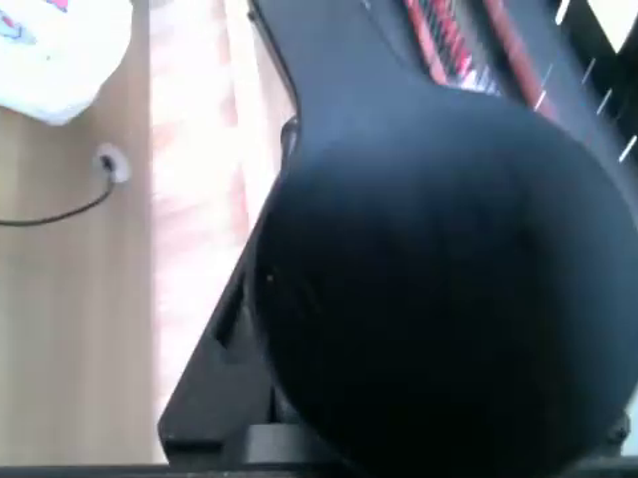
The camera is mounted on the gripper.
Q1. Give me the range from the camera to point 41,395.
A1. 410 mm

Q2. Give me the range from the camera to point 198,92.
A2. 696 mm

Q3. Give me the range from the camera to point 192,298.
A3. 589 mm

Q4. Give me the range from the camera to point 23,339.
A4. 410 mm

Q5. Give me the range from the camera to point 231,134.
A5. 647 mm

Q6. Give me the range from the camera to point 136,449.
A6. 490 mm

